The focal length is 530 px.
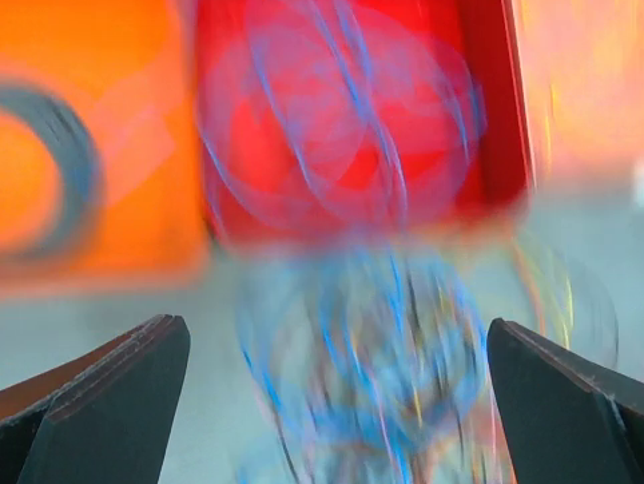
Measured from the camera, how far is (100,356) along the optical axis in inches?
4.38

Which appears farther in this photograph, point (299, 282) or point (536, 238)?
point (536, 238)

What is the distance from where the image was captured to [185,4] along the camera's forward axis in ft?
1.130

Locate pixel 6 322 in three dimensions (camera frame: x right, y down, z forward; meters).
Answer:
(-0.183, 0.047, 0.309)

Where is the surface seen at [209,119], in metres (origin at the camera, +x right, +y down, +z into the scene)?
(-0.072, -0.078, 0.344)

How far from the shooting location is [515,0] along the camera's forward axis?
393 millimetres

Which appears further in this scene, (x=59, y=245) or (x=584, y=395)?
(x=59, y=245)

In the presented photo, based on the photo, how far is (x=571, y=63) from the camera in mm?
391

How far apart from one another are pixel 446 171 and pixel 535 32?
13.5cm

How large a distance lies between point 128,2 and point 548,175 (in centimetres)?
30.2

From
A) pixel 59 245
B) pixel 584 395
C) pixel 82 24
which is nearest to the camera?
pixel 584 395

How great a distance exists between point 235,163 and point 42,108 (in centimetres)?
11.8

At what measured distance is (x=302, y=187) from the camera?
1.129 feet

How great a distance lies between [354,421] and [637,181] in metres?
0.274

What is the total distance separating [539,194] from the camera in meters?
0.368

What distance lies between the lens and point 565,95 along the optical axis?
38.5 centimetres

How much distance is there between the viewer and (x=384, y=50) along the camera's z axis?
14.50 inches

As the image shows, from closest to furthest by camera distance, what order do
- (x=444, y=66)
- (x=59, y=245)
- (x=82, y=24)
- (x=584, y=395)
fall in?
(x=584, y=395) < (x=59, y=245) < (x=82, y=24) < (x=444, y=66)

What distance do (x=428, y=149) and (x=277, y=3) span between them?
13.9 cm

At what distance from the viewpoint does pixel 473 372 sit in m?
0.338

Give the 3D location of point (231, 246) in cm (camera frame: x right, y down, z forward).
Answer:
(-5.6, 0.3, 33.3)

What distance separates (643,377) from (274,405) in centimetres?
26.0

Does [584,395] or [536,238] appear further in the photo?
[536,238]
